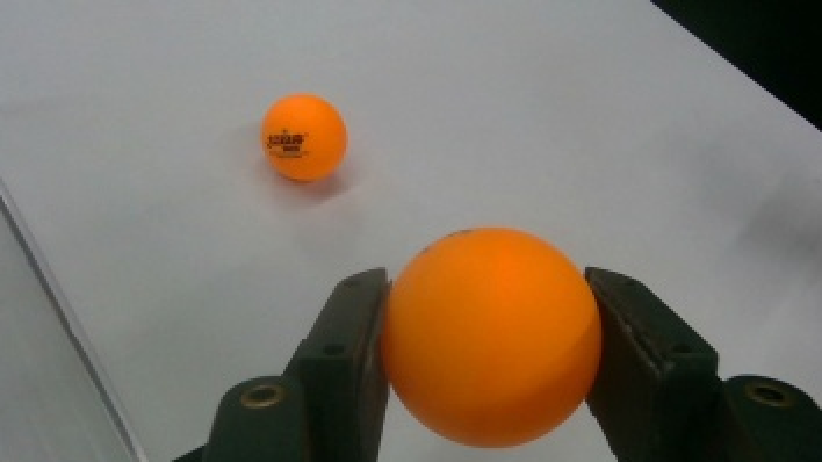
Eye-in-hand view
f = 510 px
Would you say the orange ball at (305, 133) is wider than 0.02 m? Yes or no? yes
